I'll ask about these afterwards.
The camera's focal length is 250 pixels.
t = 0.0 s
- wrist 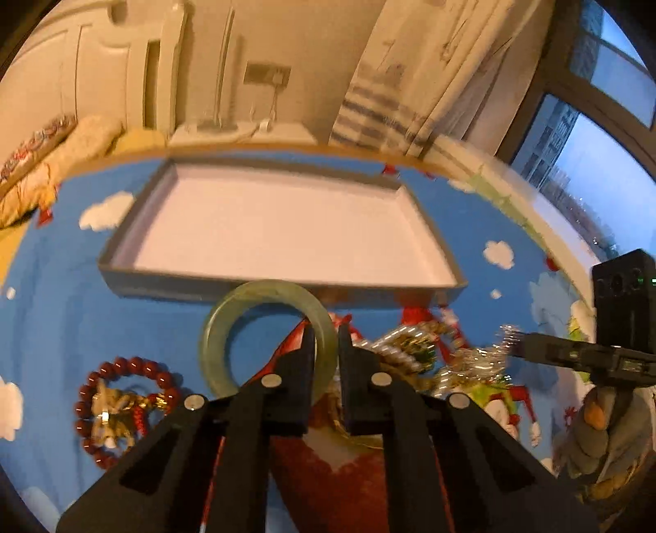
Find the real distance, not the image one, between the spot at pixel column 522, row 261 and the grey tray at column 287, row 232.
Approximately 0.38 meters.
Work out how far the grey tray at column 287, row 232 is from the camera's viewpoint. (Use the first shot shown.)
Depth: 0.23 meters.
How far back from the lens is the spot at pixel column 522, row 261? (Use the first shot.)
I'd say 0.33 meters.
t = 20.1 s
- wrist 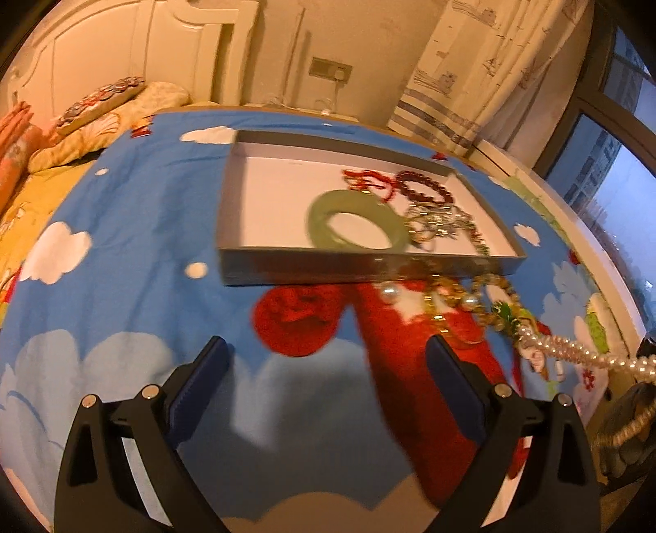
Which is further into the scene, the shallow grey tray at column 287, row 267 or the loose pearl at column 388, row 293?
The loose pearl is further.
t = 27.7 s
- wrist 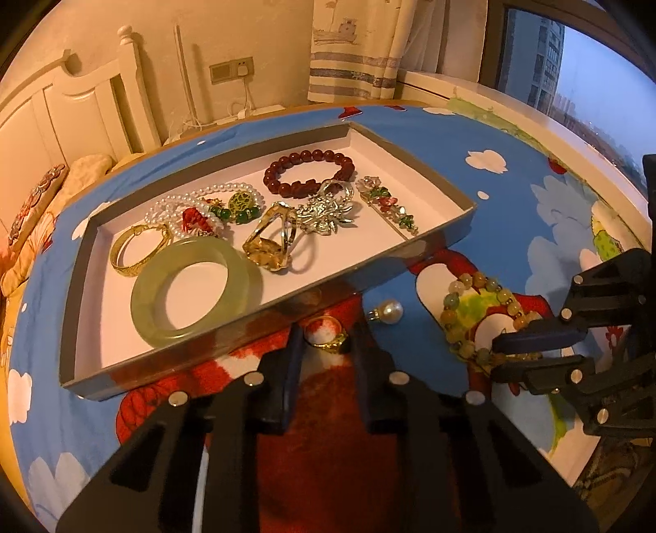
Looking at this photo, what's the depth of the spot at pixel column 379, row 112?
Depth: 0.36 meters.
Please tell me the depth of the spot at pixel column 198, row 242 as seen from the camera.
Somewhere near 0.15 meters.
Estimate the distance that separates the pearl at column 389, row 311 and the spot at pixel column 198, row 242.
0.12 meters or so.
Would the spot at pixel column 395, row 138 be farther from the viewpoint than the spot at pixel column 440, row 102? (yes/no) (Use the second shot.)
no
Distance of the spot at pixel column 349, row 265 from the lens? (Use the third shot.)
0.16 meters, roughly.
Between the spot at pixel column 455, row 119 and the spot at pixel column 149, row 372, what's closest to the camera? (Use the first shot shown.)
The spot at pixel column 149, row 372 is closer.
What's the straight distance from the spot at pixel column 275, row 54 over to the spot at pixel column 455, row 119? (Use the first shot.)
It's about 0.69 meters.
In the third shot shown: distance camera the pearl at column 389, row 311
The camera is 0.13 meters from the pearl at column 389, row 311.
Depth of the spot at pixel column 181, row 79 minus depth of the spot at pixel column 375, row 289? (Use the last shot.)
The spot at pixel column 181, row 79 sits 0.49 meters further back.
